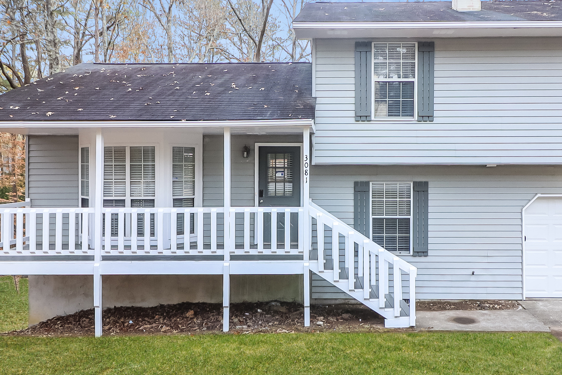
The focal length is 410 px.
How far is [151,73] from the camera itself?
9.06 meters

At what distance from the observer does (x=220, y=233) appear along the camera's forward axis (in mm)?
8192

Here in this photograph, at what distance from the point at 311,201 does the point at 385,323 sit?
2.38 metres

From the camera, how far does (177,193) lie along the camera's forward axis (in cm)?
794

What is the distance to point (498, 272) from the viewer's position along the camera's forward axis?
24.5ft

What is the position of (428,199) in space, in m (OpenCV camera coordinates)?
(2.74, 0.21, 7.47)

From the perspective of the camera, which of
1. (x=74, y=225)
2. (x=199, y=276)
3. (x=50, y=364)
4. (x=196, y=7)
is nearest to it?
(x=50, y=364)

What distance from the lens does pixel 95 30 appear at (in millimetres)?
14649

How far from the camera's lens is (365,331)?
20.8 ft

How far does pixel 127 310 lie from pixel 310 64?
6.16m

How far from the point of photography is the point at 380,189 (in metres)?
7.62

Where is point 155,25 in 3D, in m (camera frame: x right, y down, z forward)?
(-4.88, -6.42, 16.60)

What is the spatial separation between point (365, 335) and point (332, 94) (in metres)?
3.95

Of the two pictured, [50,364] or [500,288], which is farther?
[500,288]

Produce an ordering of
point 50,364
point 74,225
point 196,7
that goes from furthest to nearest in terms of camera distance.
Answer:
point 196,7
point 74,225
point 50,364

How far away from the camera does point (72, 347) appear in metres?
6.56

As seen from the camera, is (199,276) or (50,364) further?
(199,276)

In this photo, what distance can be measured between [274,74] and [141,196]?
358cm

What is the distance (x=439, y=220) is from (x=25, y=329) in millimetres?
8220

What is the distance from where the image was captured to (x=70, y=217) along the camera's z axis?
6912 millimetres

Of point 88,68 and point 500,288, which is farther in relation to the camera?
point 88,68

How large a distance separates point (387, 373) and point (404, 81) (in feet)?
15.2

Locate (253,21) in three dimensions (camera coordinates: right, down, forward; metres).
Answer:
(-1.03, -6.53, 16.00)
